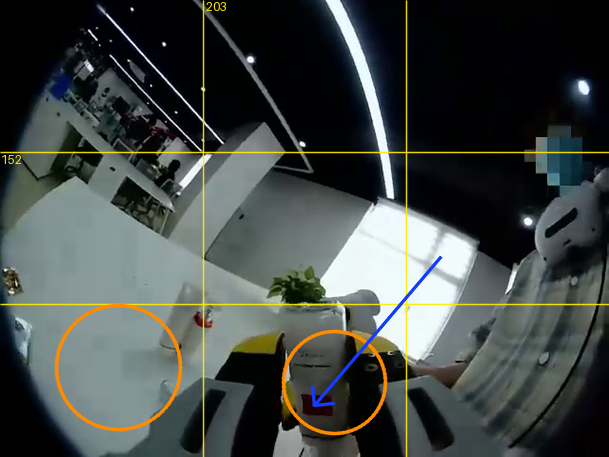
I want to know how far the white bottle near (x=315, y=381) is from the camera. Approx. 0.09m.
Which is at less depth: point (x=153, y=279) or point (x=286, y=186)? Point (x=153, y=279).
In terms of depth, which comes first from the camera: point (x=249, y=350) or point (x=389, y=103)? Point (x=249, y=350).
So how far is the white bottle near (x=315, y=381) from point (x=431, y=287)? Approx. 2.66m.
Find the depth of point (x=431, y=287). Approx. 2.21m.
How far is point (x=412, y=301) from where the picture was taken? Approx. 2.23m.
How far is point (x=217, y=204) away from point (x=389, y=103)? Approx. 2.58m.
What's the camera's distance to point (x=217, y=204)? Approx. 2.66m.
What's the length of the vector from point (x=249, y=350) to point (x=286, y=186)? Approx. 3.82m.
